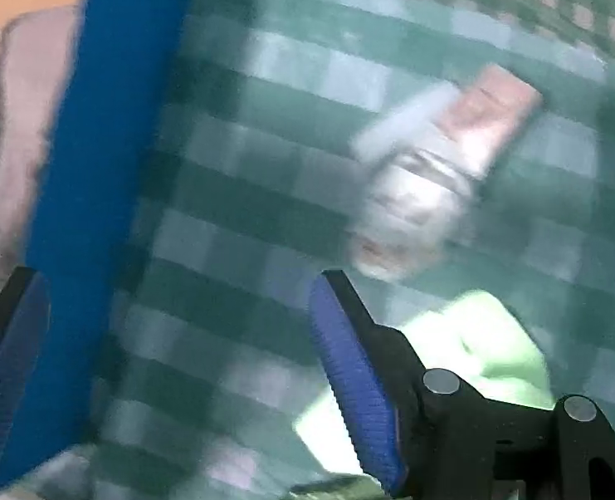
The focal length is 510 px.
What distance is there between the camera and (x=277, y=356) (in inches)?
11.21

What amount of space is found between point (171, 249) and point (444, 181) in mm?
156

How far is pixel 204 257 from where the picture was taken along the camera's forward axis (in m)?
0.287

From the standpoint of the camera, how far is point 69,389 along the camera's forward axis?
10.13 inches

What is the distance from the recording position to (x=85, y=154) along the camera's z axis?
0.211 m

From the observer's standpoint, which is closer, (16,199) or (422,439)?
(422,439)

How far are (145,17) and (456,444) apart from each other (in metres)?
0.244

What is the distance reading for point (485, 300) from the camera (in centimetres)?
27.5

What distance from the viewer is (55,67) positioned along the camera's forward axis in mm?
266

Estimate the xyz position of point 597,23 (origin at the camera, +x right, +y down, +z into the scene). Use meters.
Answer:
(0.421, -0.273, 0.578)

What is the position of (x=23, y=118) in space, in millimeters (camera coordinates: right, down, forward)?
(-168, -76, 265)

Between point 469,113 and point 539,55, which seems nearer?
point 469,113

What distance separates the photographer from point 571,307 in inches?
10.68

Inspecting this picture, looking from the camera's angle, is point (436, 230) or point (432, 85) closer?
point (436, 230)

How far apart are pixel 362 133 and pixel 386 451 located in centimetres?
21.1

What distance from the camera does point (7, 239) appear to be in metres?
0.244

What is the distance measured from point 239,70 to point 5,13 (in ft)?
0.632

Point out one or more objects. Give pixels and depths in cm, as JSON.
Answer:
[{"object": "light-green cloth", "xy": [487, 344], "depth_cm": 27.0}, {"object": "patterned pouch", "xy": [429, 178], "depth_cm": 22.6}, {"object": "green checked cloth", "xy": [612, 244], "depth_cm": 26.9}]
